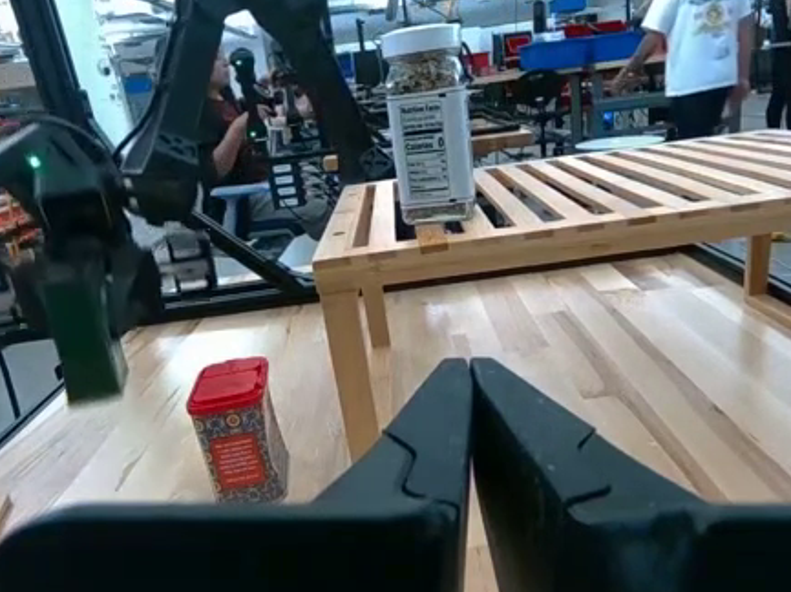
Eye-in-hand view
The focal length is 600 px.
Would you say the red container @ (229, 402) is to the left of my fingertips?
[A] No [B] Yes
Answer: B
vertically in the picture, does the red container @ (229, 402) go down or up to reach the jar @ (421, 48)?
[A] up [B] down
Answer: A
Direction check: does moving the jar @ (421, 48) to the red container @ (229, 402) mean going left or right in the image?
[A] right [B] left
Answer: B
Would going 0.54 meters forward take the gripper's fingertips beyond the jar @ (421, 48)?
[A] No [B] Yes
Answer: B
